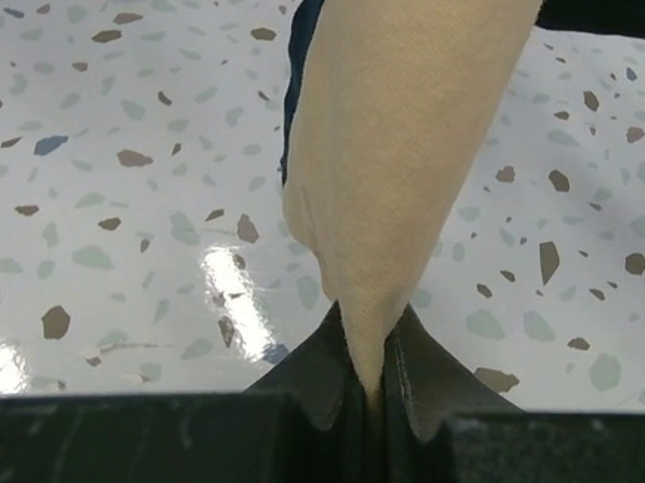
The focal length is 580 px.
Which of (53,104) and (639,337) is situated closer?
(639,337)

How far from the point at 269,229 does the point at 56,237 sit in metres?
0.12

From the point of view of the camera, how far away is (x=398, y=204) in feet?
0.28

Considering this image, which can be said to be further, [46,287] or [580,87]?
[580,87]

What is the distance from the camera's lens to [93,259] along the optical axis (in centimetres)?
34.5

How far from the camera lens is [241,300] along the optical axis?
33.7cm

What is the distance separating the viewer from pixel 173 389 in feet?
1.02

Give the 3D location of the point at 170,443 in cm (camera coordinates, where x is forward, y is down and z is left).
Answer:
(3.4, 1.1, 0.8)

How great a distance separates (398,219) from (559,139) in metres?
0.37

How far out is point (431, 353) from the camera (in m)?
0.10

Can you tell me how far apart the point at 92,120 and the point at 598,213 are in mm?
345

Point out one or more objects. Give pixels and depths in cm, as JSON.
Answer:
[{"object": "tan underwear", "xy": [413, 86], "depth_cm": 7.8}]

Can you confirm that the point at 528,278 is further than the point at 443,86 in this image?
Yes

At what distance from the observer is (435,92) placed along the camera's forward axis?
0.08 meters

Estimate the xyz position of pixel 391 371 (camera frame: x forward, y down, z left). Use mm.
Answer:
(88, 20, -11)

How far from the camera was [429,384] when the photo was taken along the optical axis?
82 millimetres

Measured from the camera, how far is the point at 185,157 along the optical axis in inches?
15.14

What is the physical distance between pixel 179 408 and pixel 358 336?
6.8cm
